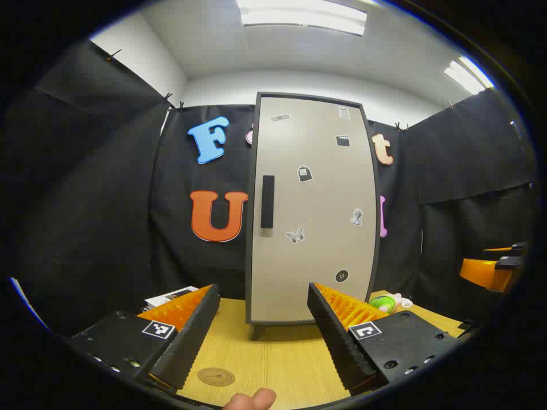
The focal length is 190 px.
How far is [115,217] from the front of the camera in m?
0.620

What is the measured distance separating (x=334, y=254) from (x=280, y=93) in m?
0.613

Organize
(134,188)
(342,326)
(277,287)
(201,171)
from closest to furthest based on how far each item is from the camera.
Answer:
(342,326) < (277,287) < (134,188) < (201,171)

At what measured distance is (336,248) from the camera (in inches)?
18.04

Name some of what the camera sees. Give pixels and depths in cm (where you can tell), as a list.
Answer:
- wooden table (277, 364)
- round coaster (216, 377)
- dark handle (267, 201): 45.3 cm
- cabinet (311, 211): 46.6 cm

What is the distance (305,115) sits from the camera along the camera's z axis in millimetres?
501

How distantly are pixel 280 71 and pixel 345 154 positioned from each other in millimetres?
1765

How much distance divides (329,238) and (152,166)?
37.93 inches

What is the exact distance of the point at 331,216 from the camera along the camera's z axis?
0.466 metres

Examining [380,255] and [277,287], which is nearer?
[277,287]

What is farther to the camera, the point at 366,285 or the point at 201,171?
the point at 201,171

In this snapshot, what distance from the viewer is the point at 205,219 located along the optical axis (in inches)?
34.80

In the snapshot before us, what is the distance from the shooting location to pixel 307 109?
0.505m

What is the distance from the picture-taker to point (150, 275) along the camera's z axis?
76.2 centimetres

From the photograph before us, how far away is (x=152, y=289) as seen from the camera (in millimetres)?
749

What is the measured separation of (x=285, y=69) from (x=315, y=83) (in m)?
0.431

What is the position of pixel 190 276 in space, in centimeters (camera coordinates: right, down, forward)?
(-44.4, 43.6, 83.7)

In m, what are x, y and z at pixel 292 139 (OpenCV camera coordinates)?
(0.055, -0.211, 0.487)
